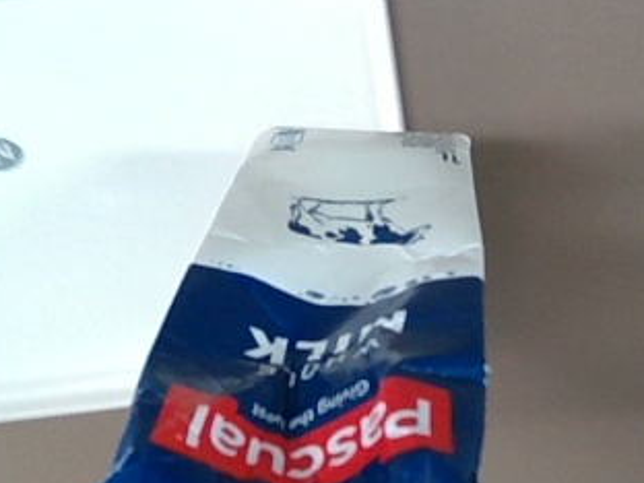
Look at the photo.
(1) The point at (248, 444) or the point at (626, 302), farther from camera?
Solution: It's the point at (626, 302).
(2) closer to camera: the point at (219, 347) or the point at (234, 213)?
Solution: The nearer one is the point at (219, 347).
(3) Tell me whether the point at (40, 409) is closer to the camera than the point at (168, 417).
Solution: no
